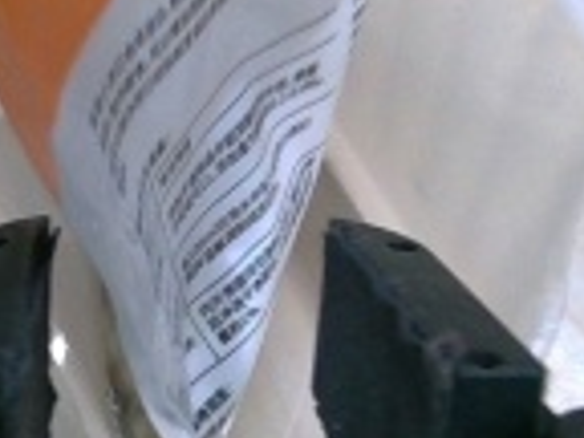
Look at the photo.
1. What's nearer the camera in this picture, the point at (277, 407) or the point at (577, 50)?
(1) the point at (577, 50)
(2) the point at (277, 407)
(2)
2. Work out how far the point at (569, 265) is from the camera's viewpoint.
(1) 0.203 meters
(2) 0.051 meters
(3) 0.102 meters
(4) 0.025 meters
(1)
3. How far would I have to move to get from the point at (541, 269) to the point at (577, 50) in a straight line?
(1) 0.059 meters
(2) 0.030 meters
(1)
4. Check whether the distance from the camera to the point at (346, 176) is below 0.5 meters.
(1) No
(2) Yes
(2)
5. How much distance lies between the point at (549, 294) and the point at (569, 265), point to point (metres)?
0.008 meters
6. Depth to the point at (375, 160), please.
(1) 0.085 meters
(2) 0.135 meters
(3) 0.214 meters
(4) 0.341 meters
(3)
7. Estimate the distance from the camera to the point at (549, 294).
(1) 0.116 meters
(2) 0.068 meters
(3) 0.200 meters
(3)
